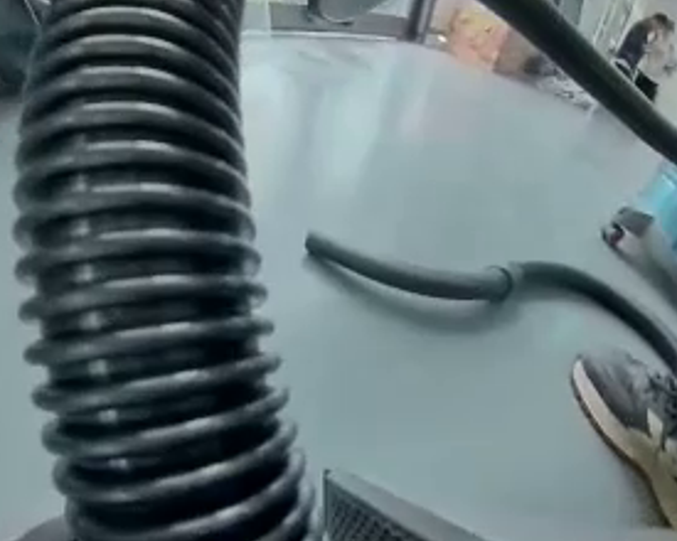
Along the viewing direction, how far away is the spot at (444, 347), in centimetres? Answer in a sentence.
Looking through the camera, the spot at (444, 347) is about 41.9 centimetres away.
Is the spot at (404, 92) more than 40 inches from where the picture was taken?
yes
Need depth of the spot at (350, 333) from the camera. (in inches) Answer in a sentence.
The spot at (350, 333) sits 15.7 inches from the camera.
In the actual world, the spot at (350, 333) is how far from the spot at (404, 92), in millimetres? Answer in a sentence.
The spot at (350, 333) and the spot at (404, 92) sit about 1076 millimetres from each other.
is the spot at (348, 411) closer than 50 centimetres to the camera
yes
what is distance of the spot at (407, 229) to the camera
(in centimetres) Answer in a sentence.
The range from the camera to the spot at (407, 229) is 57.3 centimetres.
